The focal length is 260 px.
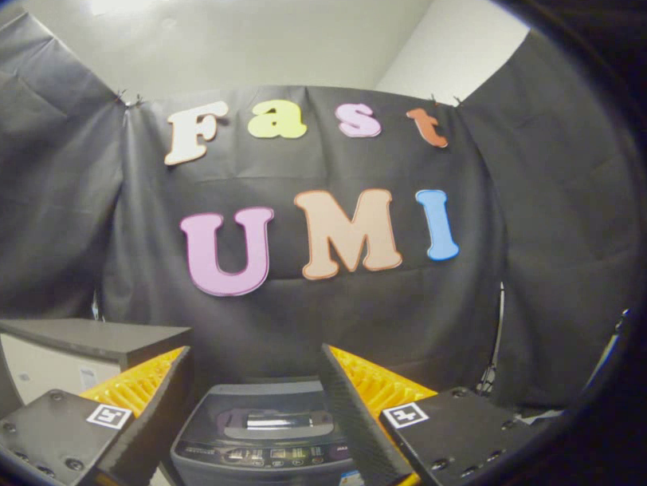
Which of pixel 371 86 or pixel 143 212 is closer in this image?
pixel 143 212

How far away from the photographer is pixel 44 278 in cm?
37.9

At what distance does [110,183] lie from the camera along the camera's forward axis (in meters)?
0.658

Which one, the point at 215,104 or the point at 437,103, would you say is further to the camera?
the point at 437,103

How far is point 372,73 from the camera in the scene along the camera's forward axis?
173.3cm

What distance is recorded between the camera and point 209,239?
0.748 m

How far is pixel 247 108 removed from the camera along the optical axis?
881 millimetres

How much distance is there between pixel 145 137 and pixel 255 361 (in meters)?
1.031

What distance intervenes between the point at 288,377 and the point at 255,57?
2214mm

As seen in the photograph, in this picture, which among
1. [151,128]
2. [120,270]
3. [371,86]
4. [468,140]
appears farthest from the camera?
[371,86]

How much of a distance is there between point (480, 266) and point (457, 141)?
2.190 feet

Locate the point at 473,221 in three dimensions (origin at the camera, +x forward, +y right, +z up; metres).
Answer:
(0.954, 0.636, 0.102)

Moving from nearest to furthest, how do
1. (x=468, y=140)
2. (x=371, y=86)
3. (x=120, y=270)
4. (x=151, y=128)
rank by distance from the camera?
1. (x=120, y=270)
2. (x=151, y=128)
3. (x=468, y=140)
4. (x=371, y=86)

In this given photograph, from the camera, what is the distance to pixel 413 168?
0.947m

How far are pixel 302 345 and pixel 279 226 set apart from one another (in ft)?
1.408

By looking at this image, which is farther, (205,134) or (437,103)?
(437,103)

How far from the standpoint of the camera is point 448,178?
0.977 meters

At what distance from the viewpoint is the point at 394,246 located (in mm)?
848

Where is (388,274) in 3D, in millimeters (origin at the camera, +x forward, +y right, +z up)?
(831, 216, -113)

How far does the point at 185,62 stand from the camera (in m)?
1.258

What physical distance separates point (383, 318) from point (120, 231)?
0.936 m

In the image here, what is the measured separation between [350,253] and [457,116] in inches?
44.10

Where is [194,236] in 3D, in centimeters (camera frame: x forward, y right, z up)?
(74.0, -39.7, 2.4)
